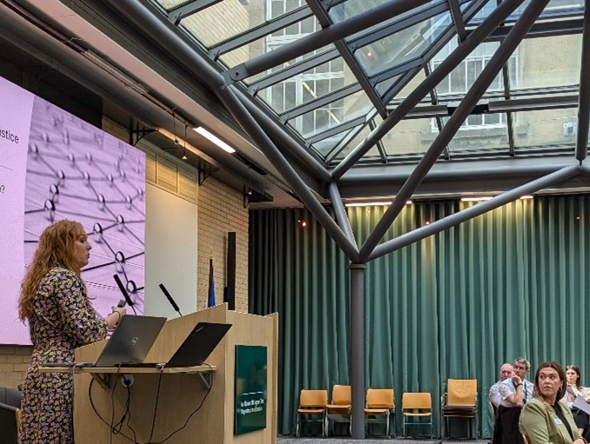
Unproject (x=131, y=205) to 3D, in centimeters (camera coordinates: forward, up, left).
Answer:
(943, 17, 179)

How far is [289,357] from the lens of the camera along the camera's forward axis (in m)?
14.0

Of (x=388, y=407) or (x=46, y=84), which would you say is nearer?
(x=46, y=84)

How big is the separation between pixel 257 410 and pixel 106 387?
26.4 inches

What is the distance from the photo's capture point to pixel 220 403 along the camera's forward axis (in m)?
3.31

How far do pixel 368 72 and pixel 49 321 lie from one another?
7.24 metres

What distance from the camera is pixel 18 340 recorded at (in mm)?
7409

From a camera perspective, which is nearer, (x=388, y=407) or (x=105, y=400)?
(x=105, y=400)

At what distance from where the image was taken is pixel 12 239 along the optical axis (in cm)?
732

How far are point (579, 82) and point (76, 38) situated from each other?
6.29 m

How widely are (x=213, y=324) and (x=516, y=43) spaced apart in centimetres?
550

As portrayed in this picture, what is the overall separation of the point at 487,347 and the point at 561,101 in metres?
4.11

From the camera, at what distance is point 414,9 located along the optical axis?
897 centimetres

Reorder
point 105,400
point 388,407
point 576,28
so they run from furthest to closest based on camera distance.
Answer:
point 388,407 > point 576,28 > point 105,400

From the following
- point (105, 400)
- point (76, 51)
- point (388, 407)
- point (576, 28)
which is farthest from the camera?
point (388, 407)

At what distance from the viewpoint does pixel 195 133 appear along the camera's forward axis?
10469mm

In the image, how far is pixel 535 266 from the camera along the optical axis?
1304cm

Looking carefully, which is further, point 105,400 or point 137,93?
point 137,93

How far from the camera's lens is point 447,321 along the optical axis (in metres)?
13.3

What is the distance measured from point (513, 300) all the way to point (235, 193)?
469 centimetres

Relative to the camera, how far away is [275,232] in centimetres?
1449

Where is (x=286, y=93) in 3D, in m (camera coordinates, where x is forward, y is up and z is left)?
(10.40, 1.54, 0.09)

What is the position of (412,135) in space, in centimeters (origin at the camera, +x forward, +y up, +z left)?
(1238, 125, -173)
